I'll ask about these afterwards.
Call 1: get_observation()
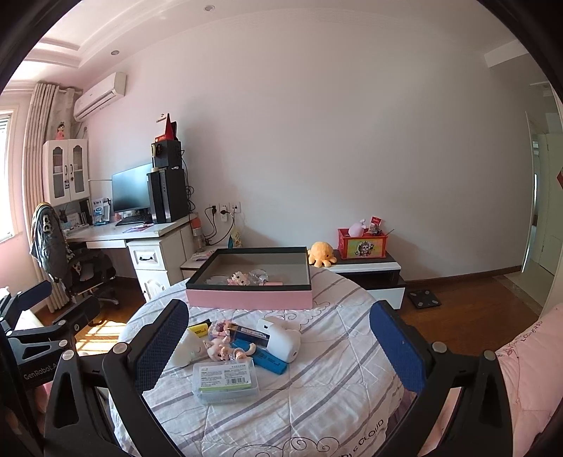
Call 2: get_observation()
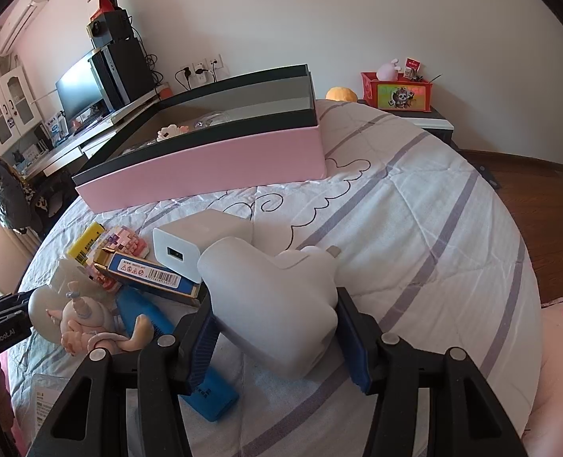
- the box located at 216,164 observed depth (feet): 0.6
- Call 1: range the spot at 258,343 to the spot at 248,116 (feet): 5.1
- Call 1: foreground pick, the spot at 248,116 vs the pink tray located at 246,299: pink tray located at 246,299
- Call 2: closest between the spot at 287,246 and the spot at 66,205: spot at 287,246
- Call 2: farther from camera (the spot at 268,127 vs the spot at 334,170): spot at 334,170
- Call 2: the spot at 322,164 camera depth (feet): 0.6
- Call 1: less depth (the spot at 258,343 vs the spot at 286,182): spot at 258,343
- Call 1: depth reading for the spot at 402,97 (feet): 4.1
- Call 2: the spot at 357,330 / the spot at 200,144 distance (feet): 0.6
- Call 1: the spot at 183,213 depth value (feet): 4.9
